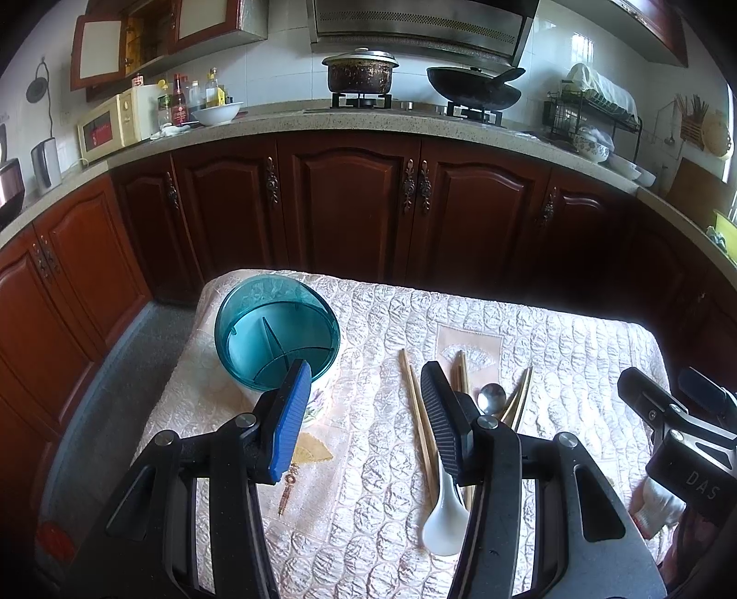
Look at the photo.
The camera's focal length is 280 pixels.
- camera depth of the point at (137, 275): 1018 mm
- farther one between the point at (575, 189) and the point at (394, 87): The point at (394, 87)
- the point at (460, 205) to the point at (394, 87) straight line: 706 mm
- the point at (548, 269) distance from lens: 842 mm
